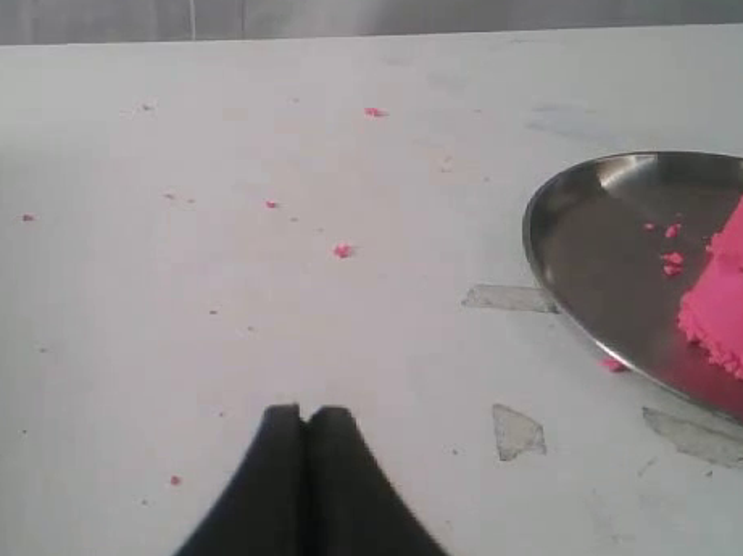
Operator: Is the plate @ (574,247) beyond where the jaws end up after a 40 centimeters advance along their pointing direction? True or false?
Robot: False.
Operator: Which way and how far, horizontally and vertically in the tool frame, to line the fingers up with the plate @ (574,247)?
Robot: Move the gripper 0.146 meters right and 0.075 meters down.
